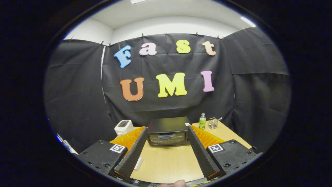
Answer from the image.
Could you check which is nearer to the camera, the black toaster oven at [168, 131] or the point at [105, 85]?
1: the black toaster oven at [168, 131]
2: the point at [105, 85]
1
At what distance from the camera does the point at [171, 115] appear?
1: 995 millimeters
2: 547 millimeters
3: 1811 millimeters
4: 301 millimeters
1
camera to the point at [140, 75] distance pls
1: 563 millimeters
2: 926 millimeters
2
